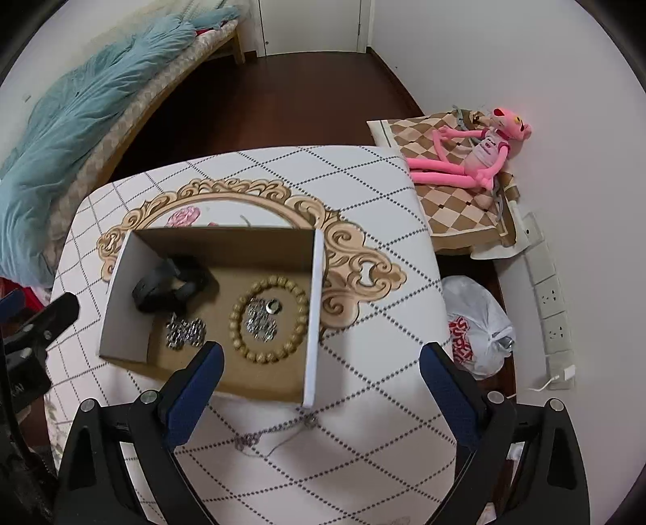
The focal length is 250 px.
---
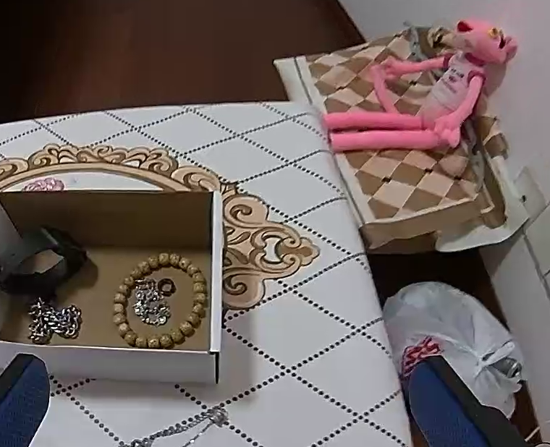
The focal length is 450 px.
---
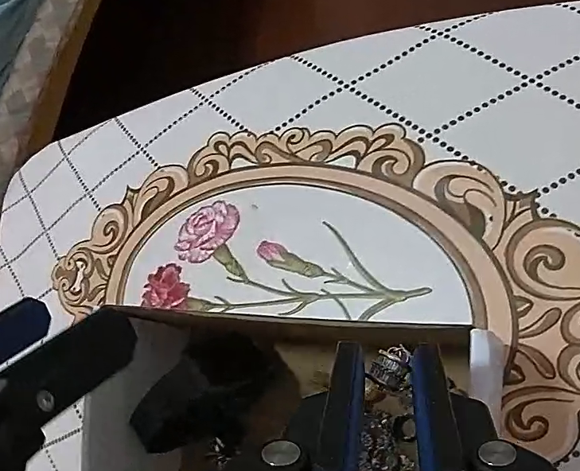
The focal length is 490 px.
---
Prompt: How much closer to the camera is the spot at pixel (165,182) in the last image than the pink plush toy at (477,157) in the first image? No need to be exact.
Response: 7 inches

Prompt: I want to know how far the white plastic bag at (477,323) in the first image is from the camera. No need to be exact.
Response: roughly 19 inches

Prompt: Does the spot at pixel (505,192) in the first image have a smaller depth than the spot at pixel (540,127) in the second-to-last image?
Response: yes

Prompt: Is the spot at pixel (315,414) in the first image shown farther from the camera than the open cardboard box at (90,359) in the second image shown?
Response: no

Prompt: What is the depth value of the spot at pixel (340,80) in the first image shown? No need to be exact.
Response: roughly 48 inches

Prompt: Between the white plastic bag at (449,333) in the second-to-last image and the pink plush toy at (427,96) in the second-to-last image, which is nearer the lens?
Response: the white plastic bag

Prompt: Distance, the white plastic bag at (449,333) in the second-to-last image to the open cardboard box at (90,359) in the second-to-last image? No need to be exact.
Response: roughly 23 inches

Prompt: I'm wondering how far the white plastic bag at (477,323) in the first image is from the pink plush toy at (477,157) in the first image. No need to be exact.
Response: roughly 16 inches

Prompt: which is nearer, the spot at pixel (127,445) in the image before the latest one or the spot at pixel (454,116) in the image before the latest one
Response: the spot at pixel (127,445) in the image before the latest one

